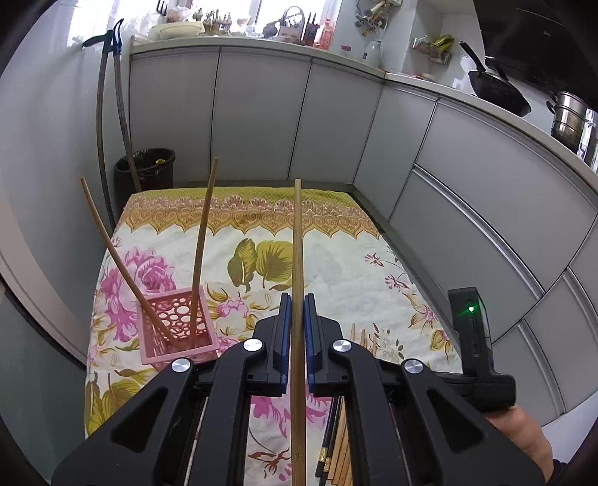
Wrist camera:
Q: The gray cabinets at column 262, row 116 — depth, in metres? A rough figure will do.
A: Maybe 0.92 m.
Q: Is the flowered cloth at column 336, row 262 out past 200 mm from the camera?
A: yes
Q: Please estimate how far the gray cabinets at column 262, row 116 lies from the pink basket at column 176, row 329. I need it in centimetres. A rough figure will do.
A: Estimated: 96 cm.
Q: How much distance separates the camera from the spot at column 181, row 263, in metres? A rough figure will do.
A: It's about 0.36 m away.
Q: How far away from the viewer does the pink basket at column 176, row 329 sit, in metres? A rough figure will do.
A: Maybe 0.24 m.
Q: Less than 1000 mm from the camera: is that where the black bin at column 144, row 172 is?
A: yes
